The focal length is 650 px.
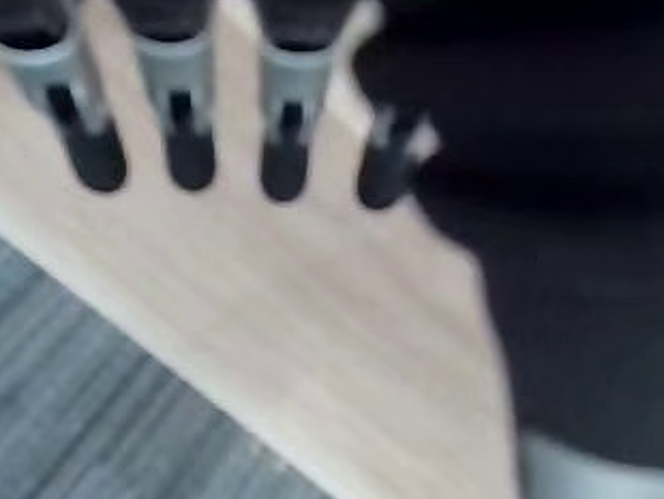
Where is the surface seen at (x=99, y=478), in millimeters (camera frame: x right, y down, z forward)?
(-212, 208, 560)

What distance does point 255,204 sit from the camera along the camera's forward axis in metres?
0.669

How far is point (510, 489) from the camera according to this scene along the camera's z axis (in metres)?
0.706

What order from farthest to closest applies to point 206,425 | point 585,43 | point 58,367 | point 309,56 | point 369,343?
point 369,343 > point 206,425 > point 58,367 > point 309,56 > point 585,43

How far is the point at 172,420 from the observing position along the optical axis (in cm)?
61.2

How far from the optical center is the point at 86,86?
127 millimetres

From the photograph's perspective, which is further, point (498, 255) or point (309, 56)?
point (309, 56)

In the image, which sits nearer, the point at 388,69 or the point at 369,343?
the point at 388,69

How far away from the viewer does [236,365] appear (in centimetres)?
59.9

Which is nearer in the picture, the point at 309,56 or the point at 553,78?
the point at 553,78

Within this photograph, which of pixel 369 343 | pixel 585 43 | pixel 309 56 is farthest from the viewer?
pixel 369 343

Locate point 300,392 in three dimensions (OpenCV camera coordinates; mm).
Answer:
(-31, 140, 624)

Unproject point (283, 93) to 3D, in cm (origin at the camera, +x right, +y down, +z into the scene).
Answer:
(-0.9, -2.8, 11.9)

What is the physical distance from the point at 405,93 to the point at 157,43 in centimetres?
7.4

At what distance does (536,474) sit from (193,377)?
0.591 metres

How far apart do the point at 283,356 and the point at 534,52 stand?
0.596m

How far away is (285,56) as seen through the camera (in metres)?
0.125

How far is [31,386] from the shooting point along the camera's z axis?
0.559m

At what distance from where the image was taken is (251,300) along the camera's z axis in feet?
2.067

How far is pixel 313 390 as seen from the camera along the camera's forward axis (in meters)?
0.632

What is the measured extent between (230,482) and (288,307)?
0.184 m

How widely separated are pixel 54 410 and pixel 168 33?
0.534 meters

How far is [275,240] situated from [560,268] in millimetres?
620
